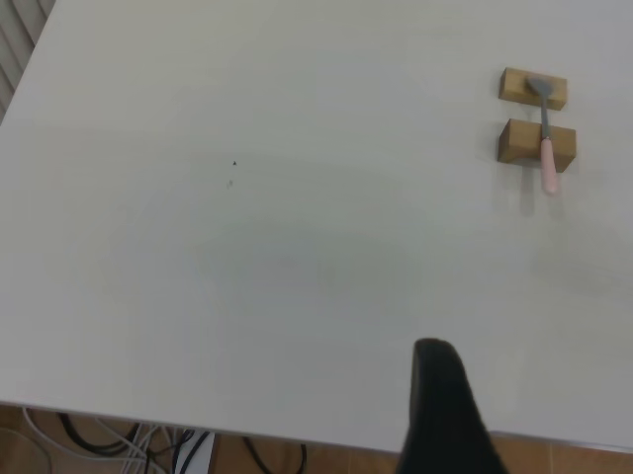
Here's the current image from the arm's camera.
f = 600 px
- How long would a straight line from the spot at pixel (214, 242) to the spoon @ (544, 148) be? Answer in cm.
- 29.0 cm
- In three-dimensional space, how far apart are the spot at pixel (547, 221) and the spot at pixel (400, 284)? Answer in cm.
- 14.5 cm
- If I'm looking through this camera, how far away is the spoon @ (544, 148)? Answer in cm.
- 52.0 cm
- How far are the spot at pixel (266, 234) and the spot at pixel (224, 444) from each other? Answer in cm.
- 86.8 cm
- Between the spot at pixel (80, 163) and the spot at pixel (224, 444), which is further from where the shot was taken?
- The spot at pixel (224, 444)
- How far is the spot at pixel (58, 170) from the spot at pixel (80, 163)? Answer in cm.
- 1.8 cm
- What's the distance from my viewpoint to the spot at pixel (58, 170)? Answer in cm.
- 51.3 cm
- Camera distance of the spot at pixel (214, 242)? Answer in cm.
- 49.2 cm
